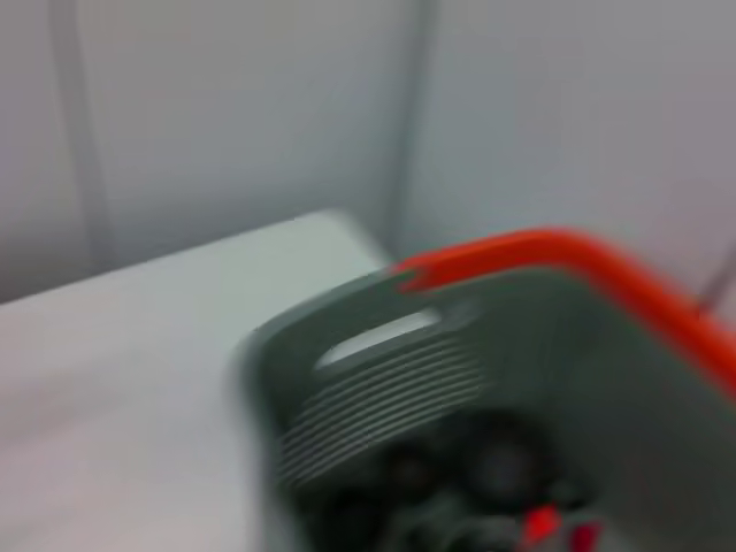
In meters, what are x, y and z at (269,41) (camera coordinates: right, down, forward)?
(-0.097, -0.220, 0.646)

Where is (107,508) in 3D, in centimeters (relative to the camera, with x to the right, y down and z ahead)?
(-18.7, 16.0, 49.2)

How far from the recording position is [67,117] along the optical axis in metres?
0.602

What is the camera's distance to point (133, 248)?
71.4 cm

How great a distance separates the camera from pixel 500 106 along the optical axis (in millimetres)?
638

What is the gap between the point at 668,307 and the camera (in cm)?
43.4

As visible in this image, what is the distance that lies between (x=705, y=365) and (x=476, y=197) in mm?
344

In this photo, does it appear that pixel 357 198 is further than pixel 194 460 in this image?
Yes

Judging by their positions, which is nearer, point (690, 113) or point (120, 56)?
point (690, 113)

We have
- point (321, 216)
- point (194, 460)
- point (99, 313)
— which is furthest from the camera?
point (321, 216)

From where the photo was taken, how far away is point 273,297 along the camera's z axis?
2.144ft

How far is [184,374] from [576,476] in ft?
1.064

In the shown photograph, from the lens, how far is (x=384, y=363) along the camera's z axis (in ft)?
1.517

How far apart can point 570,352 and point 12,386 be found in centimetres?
43.4

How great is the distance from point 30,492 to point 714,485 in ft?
1.514

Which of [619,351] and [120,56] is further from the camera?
[120,56]

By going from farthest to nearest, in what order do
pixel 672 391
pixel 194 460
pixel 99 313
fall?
pixel 99 313
pixel 194 460
pixel 672 391

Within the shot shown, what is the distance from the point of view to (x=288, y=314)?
37.9 centimetres

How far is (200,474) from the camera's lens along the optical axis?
0.515m

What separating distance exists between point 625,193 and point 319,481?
1.049ft

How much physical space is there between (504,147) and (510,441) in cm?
28.2

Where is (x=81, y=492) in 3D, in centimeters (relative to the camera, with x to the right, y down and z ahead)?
(-20.9, 15.1, 49.9)

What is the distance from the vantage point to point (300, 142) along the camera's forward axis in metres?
0.732
